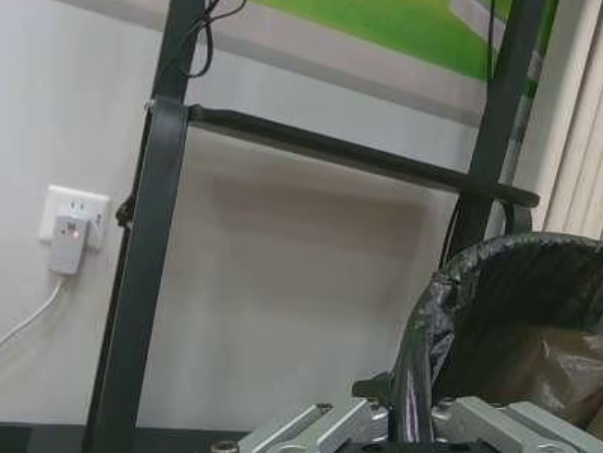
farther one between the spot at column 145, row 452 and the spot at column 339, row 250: The spot at column 339, row 250.
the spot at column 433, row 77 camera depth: 1053mm.
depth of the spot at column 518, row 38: 953mm.
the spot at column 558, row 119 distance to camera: 980mm.
